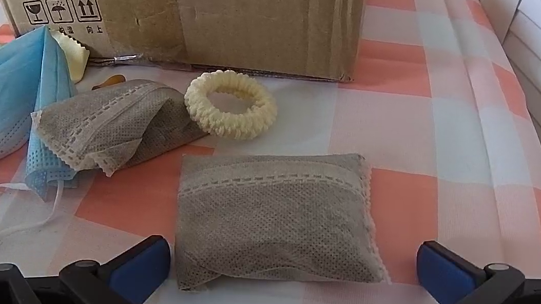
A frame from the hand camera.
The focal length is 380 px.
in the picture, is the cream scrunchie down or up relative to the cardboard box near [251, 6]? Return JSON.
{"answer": "down"}

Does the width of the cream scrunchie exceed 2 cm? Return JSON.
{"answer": true}

